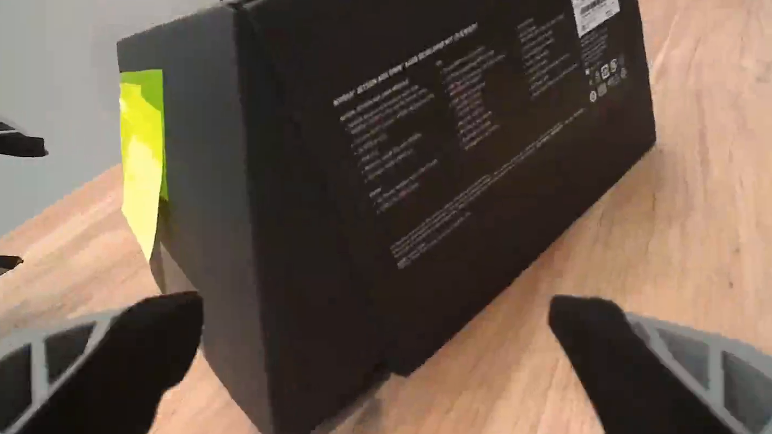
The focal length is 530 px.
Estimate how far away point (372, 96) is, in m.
0.181
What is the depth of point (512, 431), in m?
0.172
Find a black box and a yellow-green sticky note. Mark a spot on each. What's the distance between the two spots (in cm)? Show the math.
Black box: at (392, 121), depth ≈ 18.7 cm
Yellow-green sticky note: at (135, 132), depth ≈ 28.9 cm
Gap across the image ≈ 13.9 cm
Depth gap = 28.9 − 18.7 = 10.2 cm
Total distance = √(gap across the image² + depth gap²) = √(13.9² + 10.2²) = 17.2 cm
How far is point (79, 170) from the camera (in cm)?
187.3
